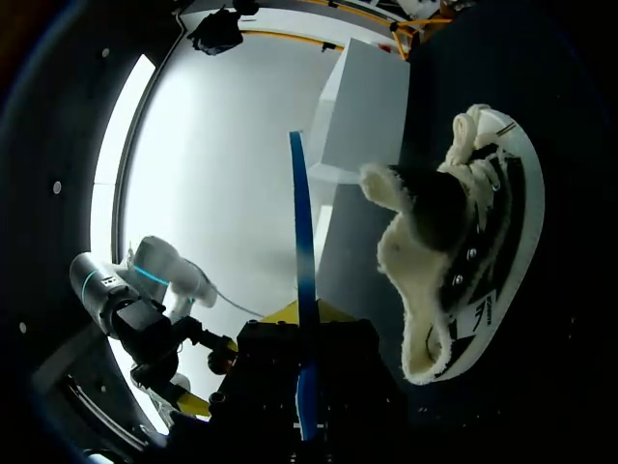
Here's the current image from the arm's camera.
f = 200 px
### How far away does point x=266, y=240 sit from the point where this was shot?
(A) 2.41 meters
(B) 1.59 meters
(B)

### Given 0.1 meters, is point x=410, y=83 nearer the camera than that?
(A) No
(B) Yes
(A)

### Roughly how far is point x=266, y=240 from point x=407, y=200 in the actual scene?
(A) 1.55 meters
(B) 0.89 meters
(A)

